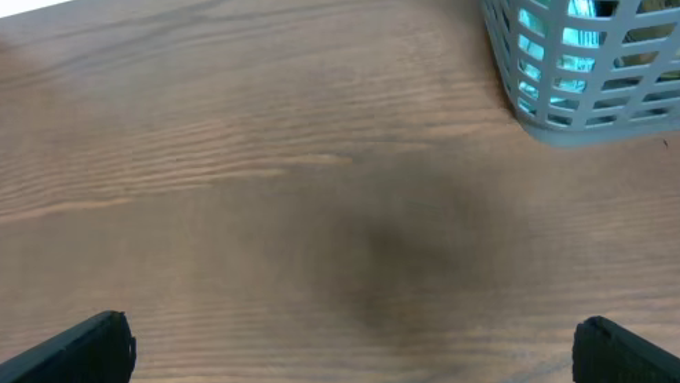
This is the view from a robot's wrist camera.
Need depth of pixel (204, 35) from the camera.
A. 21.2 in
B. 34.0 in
A
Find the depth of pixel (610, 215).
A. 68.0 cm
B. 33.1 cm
B
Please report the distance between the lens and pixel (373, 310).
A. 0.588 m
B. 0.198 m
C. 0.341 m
C
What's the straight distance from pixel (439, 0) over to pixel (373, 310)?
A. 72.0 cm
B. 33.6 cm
B
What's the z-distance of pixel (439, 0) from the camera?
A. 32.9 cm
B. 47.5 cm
B
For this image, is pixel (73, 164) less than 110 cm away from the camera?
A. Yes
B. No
A
